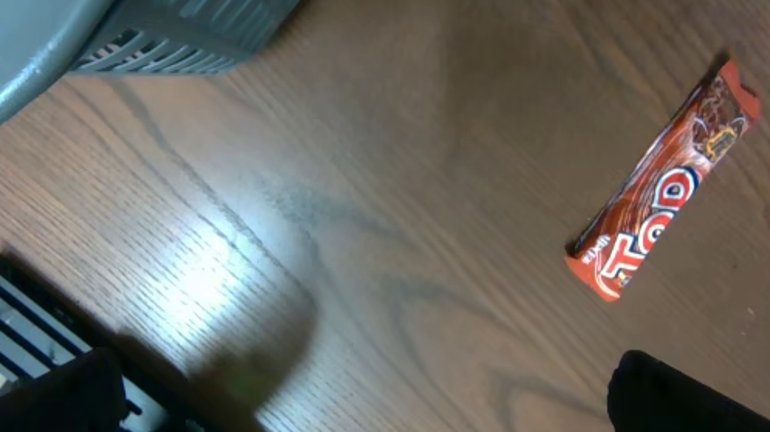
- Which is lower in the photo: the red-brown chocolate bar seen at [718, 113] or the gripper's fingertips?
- The gripper's fingertips.
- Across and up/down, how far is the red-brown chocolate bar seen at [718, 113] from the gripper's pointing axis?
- Right 24.8 cm, then down 2.7 cm.
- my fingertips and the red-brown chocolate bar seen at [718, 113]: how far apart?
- Roughly 36.8 cm.
